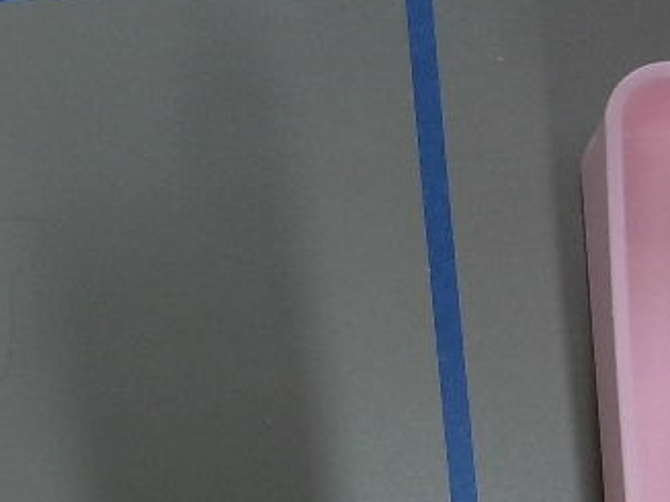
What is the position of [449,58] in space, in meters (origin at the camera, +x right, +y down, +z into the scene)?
(0.043, -0.072, 0.355)

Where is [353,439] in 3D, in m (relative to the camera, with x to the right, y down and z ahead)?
(0.007, 0.072, 0.363)

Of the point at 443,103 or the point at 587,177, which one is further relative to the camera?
the point at 443,103

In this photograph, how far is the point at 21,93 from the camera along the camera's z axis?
1.218ft

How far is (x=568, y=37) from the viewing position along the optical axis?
351 mm

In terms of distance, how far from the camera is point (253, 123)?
363mm

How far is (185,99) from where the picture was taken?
365mm

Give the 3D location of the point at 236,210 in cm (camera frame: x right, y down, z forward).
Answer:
(-3.8, -1.6, 36.5)

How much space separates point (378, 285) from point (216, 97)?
95 mm

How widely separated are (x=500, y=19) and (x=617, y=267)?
136 millimetres

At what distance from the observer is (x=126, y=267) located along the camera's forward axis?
36.9 centimetres

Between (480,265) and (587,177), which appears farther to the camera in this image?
(480,265)

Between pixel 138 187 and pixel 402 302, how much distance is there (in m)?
0.11

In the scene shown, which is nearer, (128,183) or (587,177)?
(587,177)

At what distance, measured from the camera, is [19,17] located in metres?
0.37

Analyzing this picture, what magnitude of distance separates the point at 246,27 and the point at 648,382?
0.20 meters

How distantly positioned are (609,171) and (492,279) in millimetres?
110

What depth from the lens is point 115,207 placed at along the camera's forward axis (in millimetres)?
369

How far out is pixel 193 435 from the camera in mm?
369

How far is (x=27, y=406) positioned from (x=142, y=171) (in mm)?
104

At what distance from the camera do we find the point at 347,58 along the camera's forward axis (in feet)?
1.18
